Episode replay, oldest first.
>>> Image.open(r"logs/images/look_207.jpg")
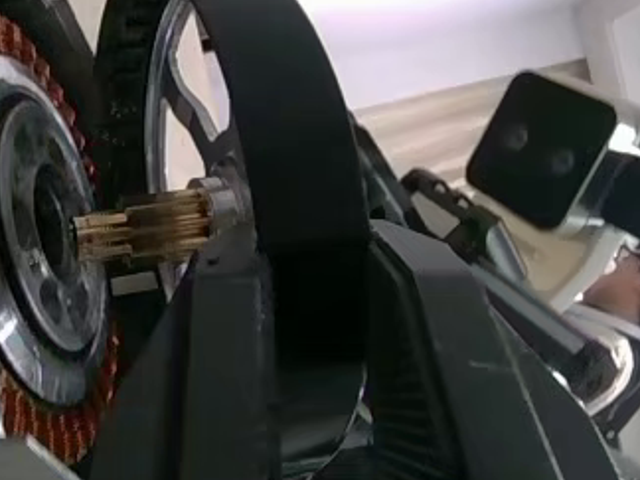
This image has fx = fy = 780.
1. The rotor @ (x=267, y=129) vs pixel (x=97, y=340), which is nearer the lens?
rotor @ (x=267, y=129)
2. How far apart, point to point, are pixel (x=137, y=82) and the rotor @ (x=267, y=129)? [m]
0.091
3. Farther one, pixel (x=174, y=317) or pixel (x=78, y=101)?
pixel (x=78, y=101)
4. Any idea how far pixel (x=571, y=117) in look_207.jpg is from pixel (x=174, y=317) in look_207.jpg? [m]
0.175
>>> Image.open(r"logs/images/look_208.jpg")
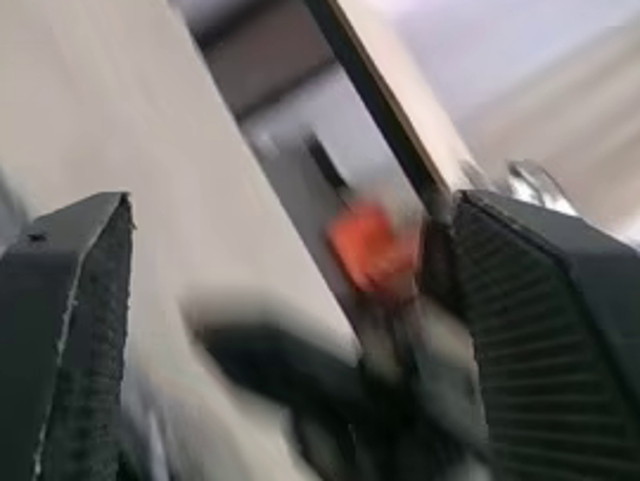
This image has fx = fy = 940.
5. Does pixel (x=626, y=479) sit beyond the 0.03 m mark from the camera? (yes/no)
Yes.
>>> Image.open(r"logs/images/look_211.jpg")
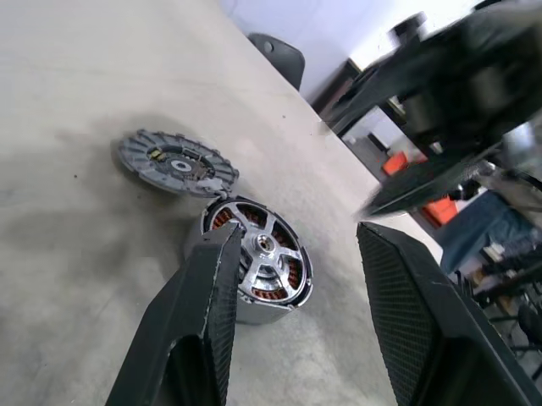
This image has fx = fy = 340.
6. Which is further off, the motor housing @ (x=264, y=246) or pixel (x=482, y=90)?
motor housing @ (x=264, y=246)
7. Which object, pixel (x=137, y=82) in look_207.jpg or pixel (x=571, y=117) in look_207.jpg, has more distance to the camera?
pixel (x=571, y=117) in look_207.jpg
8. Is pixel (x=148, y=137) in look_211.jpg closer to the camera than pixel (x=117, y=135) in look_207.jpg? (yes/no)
No.
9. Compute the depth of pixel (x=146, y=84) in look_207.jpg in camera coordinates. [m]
0.171
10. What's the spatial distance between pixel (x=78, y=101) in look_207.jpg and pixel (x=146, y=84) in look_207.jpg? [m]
0.016
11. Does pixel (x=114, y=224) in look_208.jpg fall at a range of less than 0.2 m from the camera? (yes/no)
Yes.
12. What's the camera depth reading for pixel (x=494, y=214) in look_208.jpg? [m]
0.101
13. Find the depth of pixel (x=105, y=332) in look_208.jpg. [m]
0.088
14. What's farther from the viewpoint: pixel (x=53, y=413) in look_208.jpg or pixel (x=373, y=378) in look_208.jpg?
pixel (x=373, y=378) in look_208.jpg
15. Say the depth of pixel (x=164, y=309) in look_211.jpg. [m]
0.066
